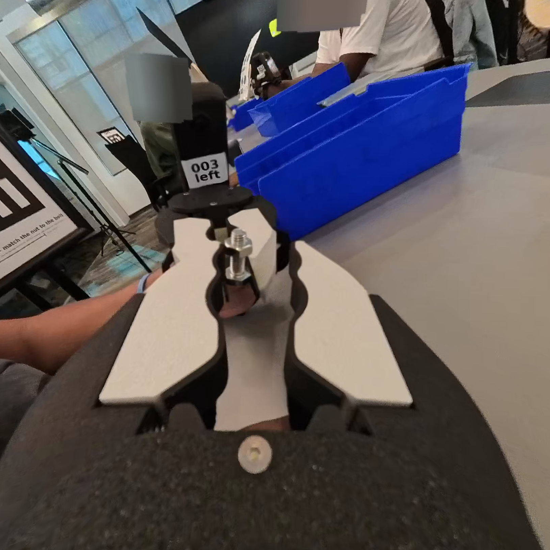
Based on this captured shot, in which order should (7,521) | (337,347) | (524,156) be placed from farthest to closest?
(524,156) > (337,347) > (7,521)

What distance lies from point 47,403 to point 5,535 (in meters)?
0.022

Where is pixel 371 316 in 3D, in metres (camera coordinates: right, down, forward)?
(0.029, 0.012, 0.087)

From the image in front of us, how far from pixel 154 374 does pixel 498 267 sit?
0.263 metres

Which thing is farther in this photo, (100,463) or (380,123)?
(380,123)

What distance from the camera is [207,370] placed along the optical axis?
0.224 feet

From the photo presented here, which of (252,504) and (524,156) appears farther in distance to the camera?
(524,156)

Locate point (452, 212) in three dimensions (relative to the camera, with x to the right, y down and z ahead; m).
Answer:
(0.186, -0.067, 0.299)

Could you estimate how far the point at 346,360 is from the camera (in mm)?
73

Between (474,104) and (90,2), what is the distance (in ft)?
17.474

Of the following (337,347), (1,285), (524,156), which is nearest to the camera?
(337,347)

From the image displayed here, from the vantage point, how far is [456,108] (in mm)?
345

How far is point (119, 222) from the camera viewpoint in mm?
4520

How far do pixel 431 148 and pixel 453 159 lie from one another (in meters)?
0.039

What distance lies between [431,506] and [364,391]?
22 mm

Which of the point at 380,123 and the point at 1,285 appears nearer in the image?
the point at 380,123

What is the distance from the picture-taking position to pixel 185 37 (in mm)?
2972

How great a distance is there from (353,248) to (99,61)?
5358 mm

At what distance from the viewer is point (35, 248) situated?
51.6 centimetres

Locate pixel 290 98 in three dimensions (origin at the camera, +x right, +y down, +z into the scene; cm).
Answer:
(4.4, -54.8, 82.9)

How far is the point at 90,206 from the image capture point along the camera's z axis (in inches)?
161.04

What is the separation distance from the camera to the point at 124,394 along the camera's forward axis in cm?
6.2

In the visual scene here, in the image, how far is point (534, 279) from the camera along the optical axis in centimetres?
20.8
